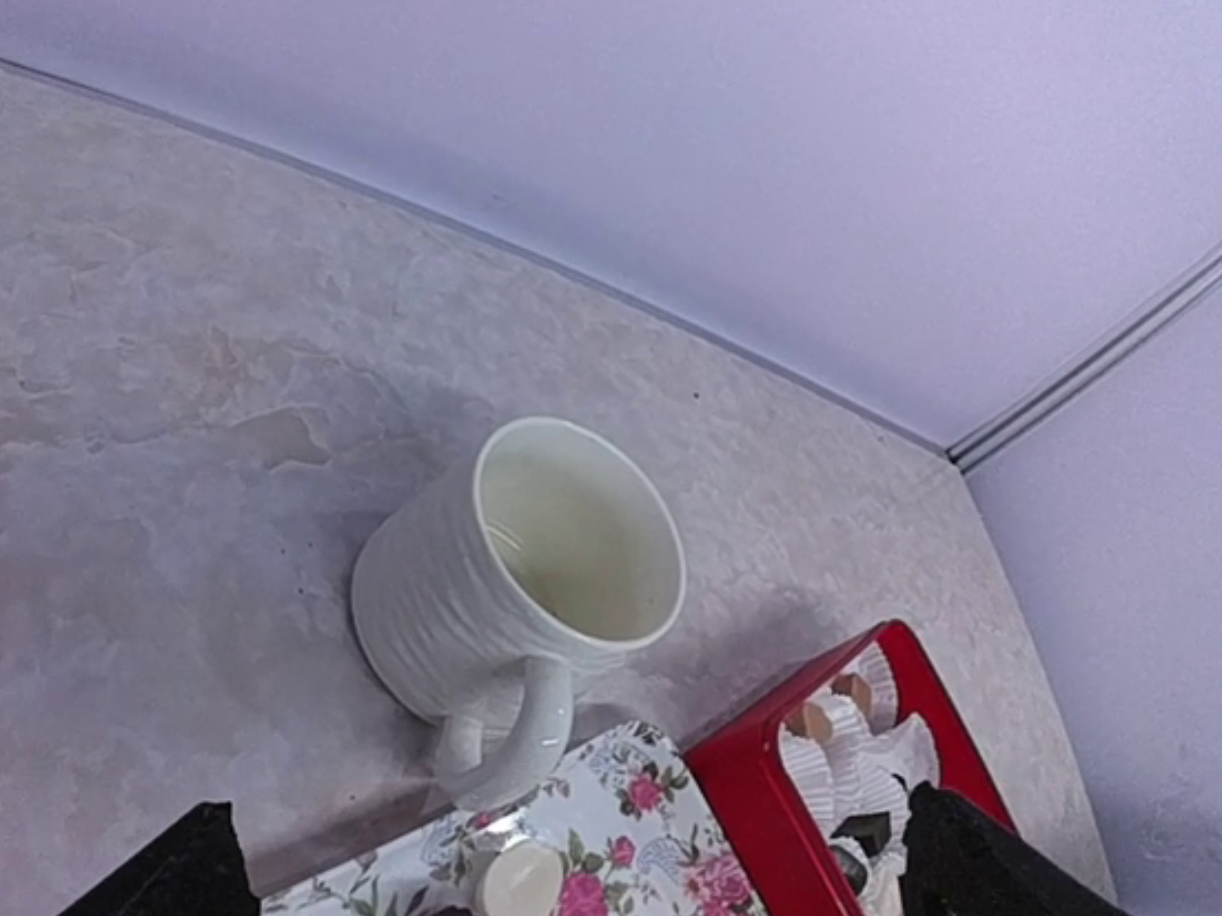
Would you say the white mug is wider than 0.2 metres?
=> nope
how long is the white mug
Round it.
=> 0.12 metres
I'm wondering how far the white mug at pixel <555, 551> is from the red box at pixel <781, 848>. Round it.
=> 0.16 metres
